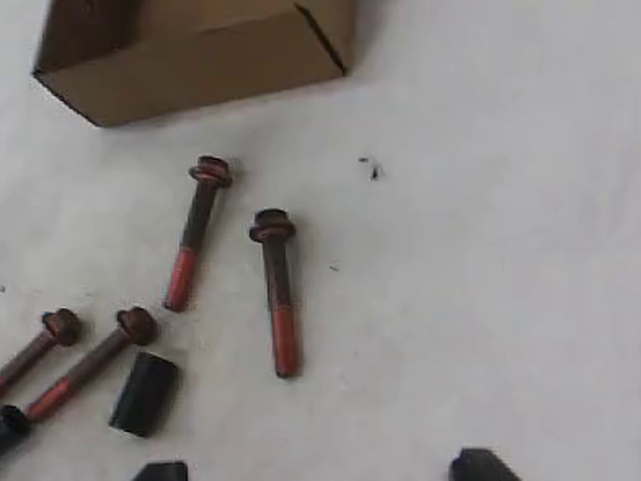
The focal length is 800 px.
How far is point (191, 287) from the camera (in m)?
0.371
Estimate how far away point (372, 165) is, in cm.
35.2
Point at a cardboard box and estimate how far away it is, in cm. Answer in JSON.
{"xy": [152, 59], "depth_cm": 37.7}
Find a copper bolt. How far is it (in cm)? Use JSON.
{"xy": [211, 172], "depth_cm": 37.6}
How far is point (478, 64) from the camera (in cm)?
34.7
